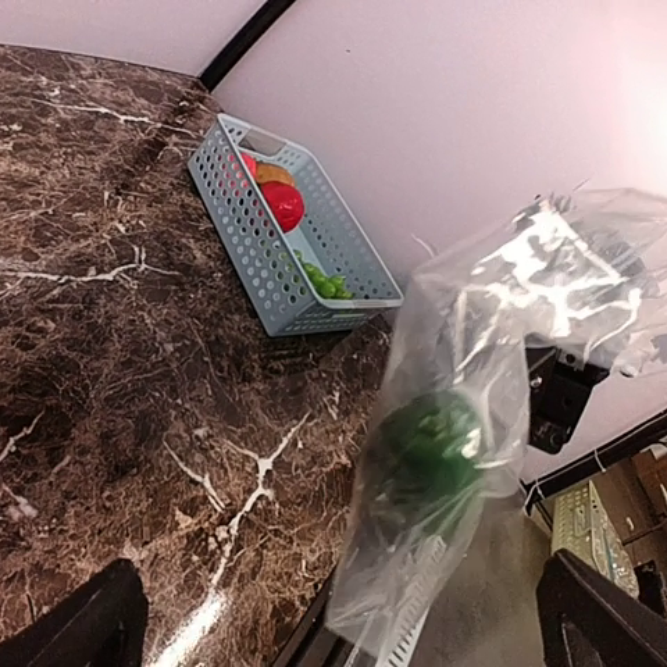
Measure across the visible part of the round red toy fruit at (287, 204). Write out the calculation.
Real size ≈ 5.9 cm
Endpoints: (276, 182), (296, 223)
Size in the image = √((296 - 276)² + (223 - 182)²) = 46 px
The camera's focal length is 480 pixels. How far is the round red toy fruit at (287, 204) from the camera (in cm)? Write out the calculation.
Depth = focal length × real size / size in the image = 480 × 5.9 / 46 = 61.6 cm
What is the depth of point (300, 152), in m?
0.69
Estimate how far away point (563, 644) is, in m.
0.08
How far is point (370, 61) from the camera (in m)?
0.73
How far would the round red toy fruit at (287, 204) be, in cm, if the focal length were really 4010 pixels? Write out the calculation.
Depth = focal length × real size / size in the image = 4010 × 5.9 / 46 = 514.3 cm
